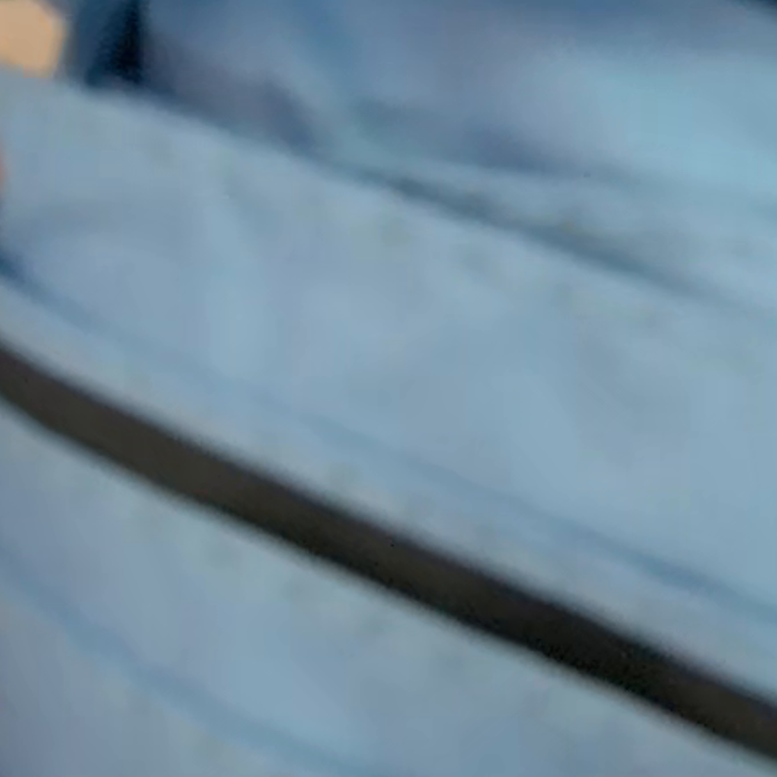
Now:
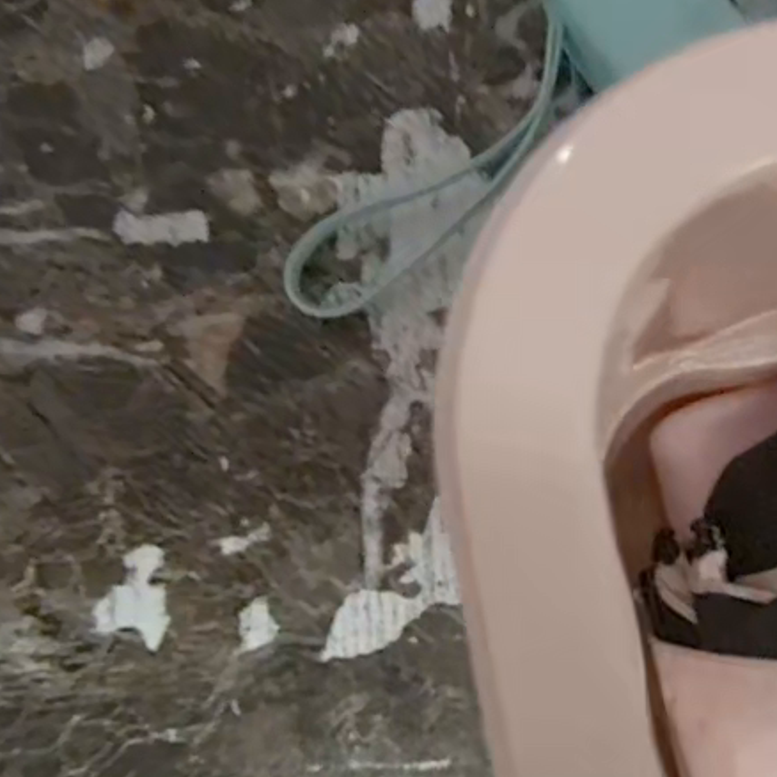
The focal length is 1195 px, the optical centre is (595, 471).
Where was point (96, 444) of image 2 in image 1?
out of view
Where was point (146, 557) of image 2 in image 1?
out of view
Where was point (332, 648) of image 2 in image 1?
out of view
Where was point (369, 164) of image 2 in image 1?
out of view
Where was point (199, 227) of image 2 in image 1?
out of view
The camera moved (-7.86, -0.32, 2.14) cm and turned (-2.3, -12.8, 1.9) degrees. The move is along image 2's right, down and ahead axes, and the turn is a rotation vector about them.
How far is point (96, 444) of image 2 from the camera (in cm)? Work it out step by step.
Match in image 1: out of view, so can't triangulate
Depth ≈ 23.8 cm
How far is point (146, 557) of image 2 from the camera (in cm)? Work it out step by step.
Match in image 1: out of view, so can't triangulate
Depth ≈ 23.8 cm
